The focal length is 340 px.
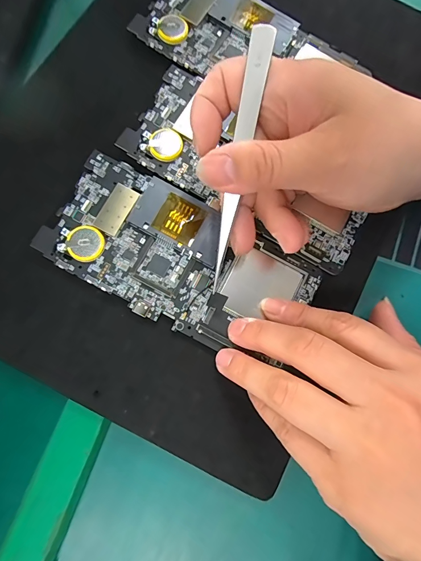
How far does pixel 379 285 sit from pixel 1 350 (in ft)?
0.759

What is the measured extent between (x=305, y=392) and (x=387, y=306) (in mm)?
84

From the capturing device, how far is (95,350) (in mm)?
191

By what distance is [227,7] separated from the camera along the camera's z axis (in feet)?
0.751

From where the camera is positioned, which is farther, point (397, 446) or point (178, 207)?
point (178, 207)

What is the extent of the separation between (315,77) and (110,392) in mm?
182

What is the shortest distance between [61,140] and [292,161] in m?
0.153

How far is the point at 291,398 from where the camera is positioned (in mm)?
146

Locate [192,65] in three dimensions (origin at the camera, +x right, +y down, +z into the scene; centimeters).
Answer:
(-1.2, -14.1, 22.3)

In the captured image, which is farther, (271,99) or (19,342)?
(19,342)

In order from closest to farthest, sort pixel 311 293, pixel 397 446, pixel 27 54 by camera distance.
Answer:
pixel 397 446 < pixel 311 293 < pixel 27 54

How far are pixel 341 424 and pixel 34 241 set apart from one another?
0.178 m

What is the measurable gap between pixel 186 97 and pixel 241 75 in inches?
2.89

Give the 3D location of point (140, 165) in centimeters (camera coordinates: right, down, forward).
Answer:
(-4.2, -6.9, 20.4)

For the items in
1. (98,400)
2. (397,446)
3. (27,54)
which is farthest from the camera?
(27,54)

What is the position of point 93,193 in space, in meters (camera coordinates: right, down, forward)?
(-0.068, -0.051, 0.198)

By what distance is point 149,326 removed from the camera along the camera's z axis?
0.644 ft

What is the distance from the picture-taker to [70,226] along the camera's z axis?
0.632 ft

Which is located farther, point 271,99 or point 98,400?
point 98,400

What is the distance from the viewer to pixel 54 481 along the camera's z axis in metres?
0.187

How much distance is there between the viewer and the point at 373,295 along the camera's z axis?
0.730 ft

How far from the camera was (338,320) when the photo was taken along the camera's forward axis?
0.166 m

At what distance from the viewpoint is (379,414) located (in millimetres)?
131
